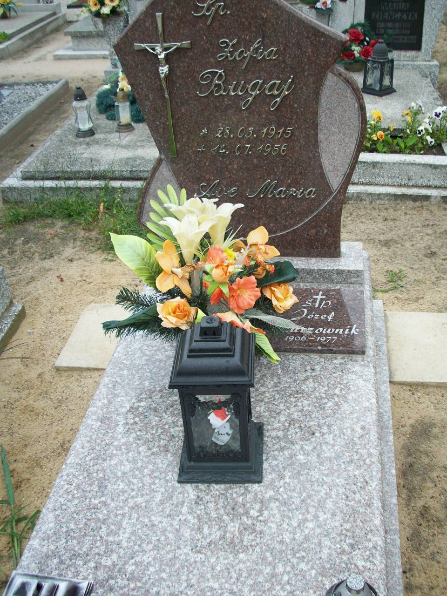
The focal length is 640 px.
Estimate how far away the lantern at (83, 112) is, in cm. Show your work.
Edges: (77, 86), (86, 137)
True span ≈ 29.0 cm
Span in pixels = √((86 - 77)² + (137 - 86)²) = 52 px
Distance = focal length × true span / span in pixels = 640 × 29.0 / 52 = 356.9 cm
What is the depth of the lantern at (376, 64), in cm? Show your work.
Edges: (383, 41), (377, 96)
True span ≈ 32.8 cm
Span in pixels = √((383 - 377)² + (96 - 41)²) = 55 px
Distance = focal length × true span / span in pixels = 640 × 32.8 / 55 = 381.7 cm
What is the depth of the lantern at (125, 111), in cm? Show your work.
Edges: (123, 90), (125, 132)
True span ≈ 23.8 cm
Span in pixels = √((125 - 123)² + (132 - 90)²) = 42 px
Distance = focal length × true span / span in pixels = 640 × 23.8 / 42 = 362.7 cm
